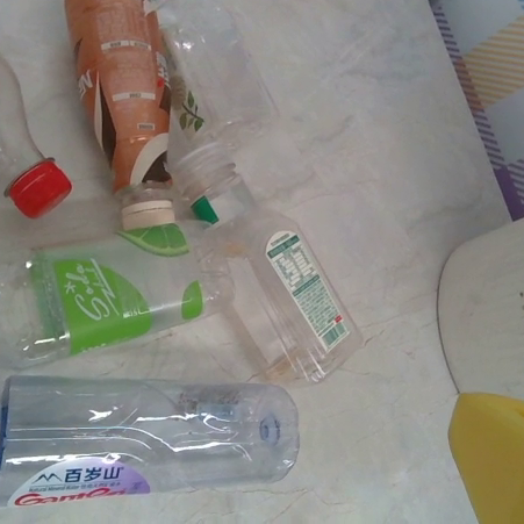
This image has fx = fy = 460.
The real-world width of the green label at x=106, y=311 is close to 3.5cm.
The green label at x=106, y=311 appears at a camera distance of 21.4cm.
